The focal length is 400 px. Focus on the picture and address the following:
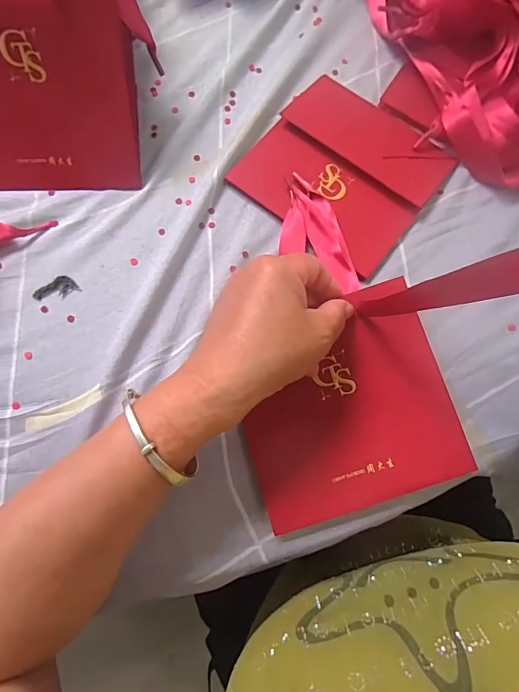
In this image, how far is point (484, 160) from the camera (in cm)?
32.0

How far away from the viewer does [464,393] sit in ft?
0.95

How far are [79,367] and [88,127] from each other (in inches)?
7.14

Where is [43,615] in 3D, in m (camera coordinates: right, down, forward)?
(-0.106, 0.132, 0.197)

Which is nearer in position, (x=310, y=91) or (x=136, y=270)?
(x=136, y=270)

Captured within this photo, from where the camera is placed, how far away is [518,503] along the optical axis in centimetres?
109.2

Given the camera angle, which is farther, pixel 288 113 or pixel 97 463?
pixel 288 113

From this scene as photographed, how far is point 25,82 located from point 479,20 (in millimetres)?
368

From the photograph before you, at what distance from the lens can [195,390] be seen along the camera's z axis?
0.20m

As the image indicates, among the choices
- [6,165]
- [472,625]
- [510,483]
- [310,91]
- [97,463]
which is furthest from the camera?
[510,483]

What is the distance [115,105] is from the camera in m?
0.29

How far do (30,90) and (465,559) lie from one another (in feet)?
1.45

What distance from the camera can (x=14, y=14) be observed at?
268 millimetres

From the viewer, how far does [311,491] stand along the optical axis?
260 mm

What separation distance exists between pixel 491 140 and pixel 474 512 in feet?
1.40

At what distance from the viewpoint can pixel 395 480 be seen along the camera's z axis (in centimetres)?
26.0

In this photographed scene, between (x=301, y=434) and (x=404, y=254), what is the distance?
0.530 feet

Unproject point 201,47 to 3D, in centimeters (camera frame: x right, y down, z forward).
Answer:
(-5.2, -26.9, 36.1)

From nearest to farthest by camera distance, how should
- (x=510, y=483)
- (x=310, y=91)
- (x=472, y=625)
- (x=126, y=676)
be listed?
1. (x=472, y=625)
2. (x=310, y=91)
3. (x=126, y=676)
4. (x=510, y=483)

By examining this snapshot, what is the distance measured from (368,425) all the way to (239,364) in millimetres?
117

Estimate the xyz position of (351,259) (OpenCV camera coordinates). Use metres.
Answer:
(0.070, -0.066, 0.304)

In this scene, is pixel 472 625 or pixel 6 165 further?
pixel 6 165

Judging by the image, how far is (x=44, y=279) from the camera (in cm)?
30.3
